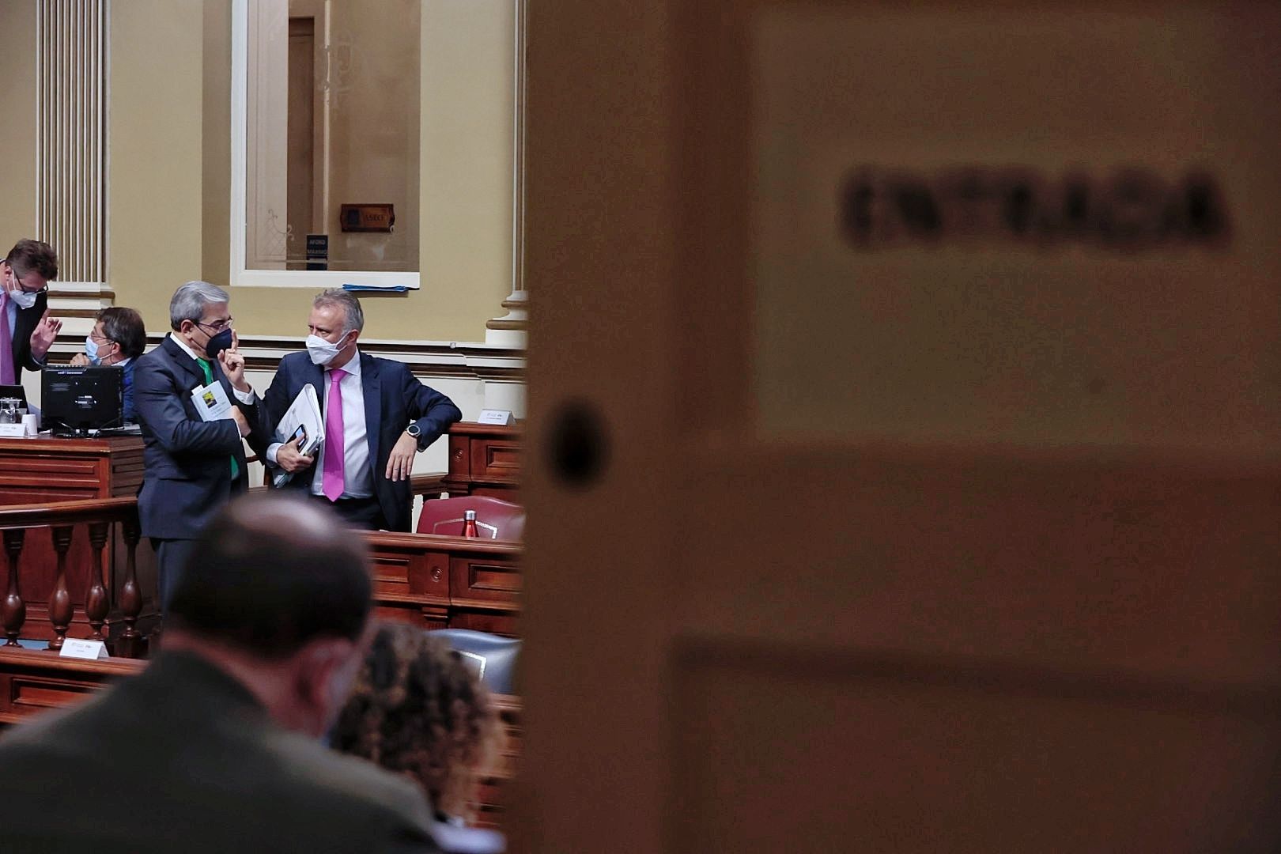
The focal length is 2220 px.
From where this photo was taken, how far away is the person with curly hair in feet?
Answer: approximately 14.4 feet
